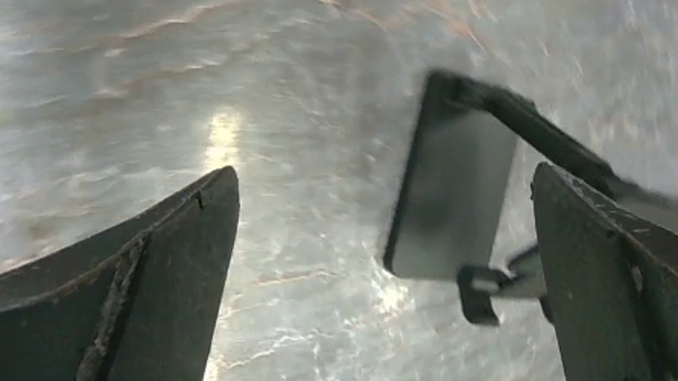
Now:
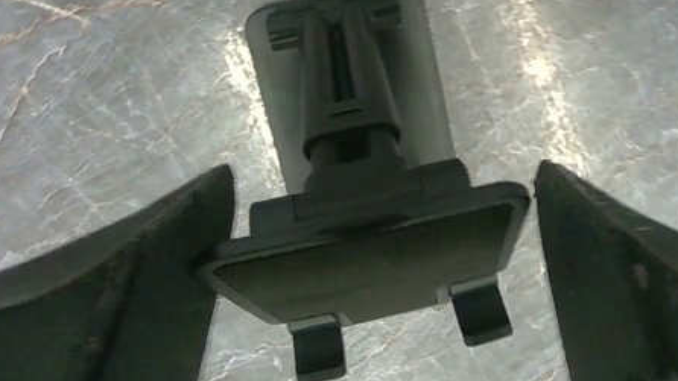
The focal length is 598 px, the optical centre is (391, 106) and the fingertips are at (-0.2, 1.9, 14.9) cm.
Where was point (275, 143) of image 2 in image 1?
[408, 163]
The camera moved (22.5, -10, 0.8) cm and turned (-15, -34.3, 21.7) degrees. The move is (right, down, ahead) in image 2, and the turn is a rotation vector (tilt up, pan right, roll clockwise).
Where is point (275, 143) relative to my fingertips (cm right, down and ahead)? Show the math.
Match in image 1: (408, 163)
Lens distortion: small
Without the rotation = (408, 163) rotated by (15, 34.3, -21.7) degrees = (812, -96)
Disparity in x = 812 - 275 = 537 px
Pixels from centre = 812 - 391 = 421 px
Depth = (focal length × move right - pixels from centre × move ahead) / disparity = (598 × 22.5 - 421 × 0.8) / 537 = (13455 - 336.8) / 537 = 13118.2 / 537 = 24.4 cm
Right of the camera = (x - centre x) × depth / focal length = (275 - 391) × 24.4 / 598 = -4.7 cm
Down from the camera = (y - centre y) × depth / focal length = (143 - 106) × 24.4 / 598 = 1.5 cm
Offset = (right, down, depth) - fingertips = (-4.7, 1.5, 24.4) - (-0.2, 1.9, 14.9) = (-4.5, -0.4, 9.5) cm
Between the fingers? no
